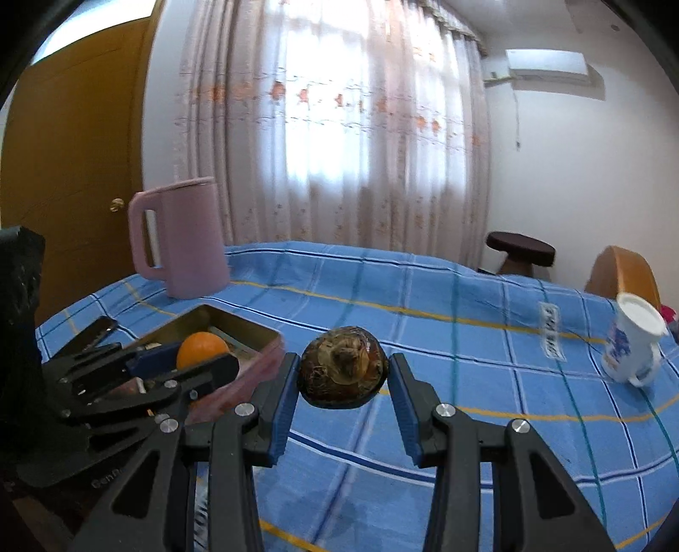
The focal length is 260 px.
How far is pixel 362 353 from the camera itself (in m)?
0.107

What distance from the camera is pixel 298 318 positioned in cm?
36.6

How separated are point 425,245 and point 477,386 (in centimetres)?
163.7

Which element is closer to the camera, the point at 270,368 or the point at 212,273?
the point at 270,368

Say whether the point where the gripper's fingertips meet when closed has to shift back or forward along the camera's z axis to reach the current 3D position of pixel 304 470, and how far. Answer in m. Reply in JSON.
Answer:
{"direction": "forward", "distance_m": 0.033}

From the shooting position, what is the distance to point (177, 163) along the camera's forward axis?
0.741 metres

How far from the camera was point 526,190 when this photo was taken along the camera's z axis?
5.843ft

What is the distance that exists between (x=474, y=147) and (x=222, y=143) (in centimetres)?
196.0

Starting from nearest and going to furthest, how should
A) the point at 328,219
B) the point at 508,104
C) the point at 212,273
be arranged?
the point at 212,273 → the point at 328,219 → the point at 508,104

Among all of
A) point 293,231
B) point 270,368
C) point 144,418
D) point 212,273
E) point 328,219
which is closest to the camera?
point 144,418

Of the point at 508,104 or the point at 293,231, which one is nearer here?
the point at 293,231

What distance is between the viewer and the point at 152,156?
74.2 cm

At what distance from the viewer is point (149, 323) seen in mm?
334

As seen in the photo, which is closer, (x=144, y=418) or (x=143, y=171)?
(x=144, y=418)

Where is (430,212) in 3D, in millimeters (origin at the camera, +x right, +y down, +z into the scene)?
(616, -560, 1684)

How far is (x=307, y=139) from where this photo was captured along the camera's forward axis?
41.89 inches

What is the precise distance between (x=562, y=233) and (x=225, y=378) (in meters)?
2.558

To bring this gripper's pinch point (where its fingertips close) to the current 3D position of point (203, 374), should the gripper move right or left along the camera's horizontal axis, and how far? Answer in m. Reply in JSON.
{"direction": "left", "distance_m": 0.074}

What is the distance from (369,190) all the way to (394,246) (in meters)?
0.381

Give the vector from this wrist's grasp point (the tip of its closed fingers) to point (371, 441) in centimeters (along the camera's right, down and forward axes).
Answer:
(2.2, 8.4, 5.6)

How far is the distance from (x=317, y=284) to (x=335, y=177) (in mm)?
967

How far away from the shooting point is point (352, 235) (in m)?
1.403

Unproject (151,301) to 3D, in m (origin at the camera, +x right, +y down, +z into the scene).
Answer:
(-0.366, 0.017, 0.403)

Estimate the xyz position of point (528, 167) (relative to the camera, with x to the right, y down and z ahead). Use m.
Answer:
(1.666, -1.117, 1.686)

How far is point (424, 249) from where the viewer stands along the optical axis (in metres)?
1.755

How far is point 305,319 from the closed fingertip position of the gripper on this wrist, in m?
0.239

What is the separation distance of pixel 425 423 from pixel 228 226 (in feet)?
3.608
